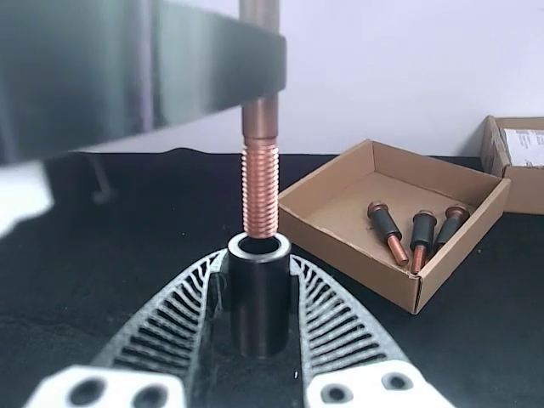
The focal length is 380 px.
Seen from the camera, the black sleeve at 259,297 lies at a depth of 11.6 centimeters.
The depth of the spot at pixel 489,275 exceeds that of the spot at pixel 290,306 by 19.2 centimeters.
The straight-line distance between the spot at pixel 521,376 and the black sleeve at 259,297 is 22.4 centimeters.
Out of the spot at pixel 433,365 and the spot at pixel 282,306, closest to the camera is the spot at pixel 282,306.
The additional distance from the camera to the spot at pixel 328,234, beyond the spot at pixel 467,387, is 6.7 centimeters.
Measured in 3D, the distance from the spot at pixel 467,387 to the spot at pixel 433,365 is 2.3 centimeters.
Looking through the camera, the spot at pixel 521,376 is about 24.4 centimeters away.
